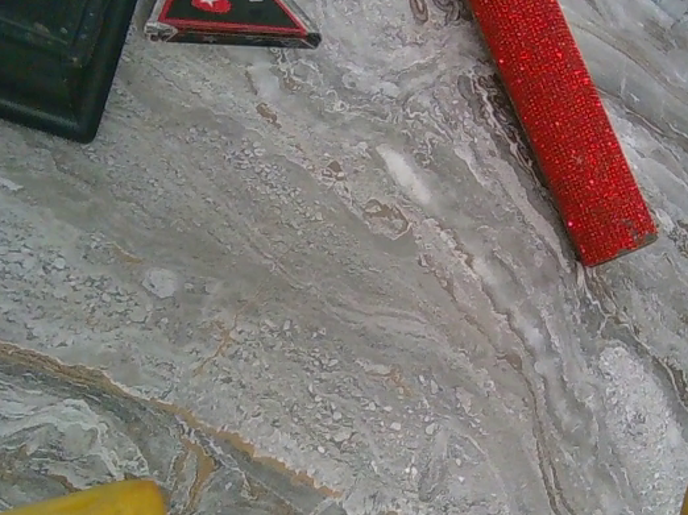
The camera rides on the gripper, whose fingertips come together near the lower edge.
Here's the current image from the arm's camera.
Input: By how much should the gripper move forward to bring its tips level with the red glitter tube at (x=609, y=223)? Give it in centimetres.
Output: 17.7
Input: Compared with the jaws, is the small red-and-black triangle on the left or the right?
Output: left
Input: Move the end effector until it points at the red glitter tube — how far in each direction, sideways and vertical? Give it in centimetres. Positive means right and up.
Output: [9.2, 0.3]
